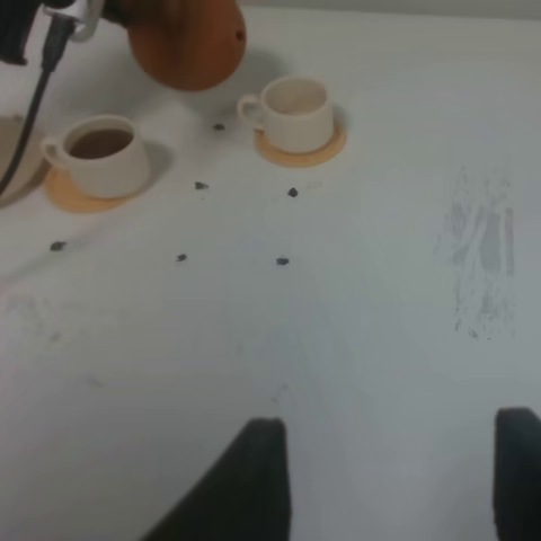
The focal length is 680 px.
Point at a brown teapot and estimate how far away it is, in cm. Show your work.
Pixel: (188, 42)
Edge pixels: (131, 45), (245, 45)
Size in pixels = 245 - 131 = 114 px
Real size ≈ 7.8 cm
Depth = focal length * real size / size in pixels = 680 * 7.8 / 114 = 46.5 cm
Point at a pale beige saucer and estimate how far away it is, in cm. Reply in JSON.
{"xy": [63, 192], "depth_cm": 50.4}
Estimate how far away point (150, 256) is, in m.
0.466
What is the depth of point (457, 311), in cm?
42.5
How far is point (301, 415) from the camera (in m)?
0.377
